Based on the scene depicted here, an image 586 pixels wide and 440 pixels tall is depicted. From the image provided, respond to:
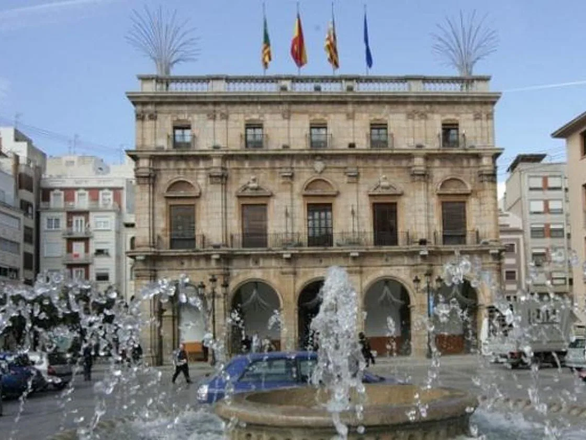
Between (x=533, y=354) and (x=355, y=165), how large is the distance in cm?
1264

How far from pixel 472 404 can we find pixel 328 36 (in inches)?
1293

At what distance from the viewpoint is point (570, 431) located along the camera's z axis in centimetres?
1018

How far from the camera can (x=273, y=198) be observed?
36120 millimetres

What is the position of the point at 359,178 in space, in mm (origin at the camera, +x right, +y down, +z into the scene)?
(3268, -2038, 36425)

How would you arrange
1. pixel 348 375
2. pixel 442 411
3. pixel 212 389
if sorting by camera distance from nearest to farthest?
pixel 442 411 < pixel 348 375 < pixel 212 389

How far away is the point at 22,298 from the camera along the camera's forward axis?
40355 mm

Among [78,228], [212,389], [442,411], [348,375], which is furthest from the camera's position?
[78,228]

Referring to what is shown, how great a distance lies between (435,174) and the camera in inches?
1442

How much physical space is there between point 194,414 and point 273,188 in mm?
24097

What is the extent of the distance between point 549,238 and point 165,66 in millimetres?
37756

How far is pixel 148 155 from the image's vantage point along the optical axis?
117ft

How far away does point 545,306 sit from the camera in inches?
1254

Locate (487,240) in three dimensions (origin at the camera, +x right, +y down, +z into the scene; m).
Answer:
(9.45, 1.00, 36.09)

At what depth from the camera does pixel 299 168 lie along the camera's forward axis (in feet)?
119

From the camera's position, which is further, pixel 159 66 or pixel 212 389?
pixel 159 66

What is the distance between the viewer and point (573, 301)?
39.0 meters

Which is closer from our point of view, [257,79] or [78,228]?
[257,79]

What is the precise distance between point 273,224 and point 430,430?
28851 millimetres

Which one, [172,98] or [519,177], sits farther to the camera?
[519,177]

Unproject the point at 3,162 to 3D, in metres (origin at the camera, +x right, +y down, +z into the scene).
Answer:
(-22.62, -4.48, 58.03)

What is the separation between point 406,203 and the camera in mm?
36407

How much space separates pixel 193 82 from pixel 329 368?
89.7 feet
